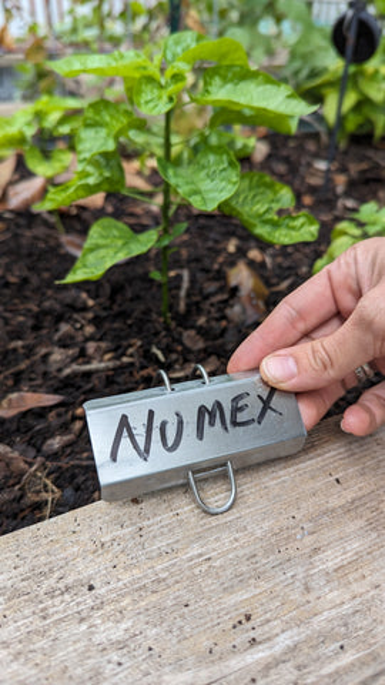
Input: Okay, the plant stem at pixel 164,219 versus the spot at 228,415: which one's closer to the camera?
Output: the spot at 228,415
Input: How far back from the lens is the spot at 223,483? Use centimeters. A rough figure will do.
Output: 45 centimeters
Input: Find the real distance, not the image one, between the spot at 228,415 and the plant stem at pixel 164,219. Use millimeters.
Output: 147 millimeters
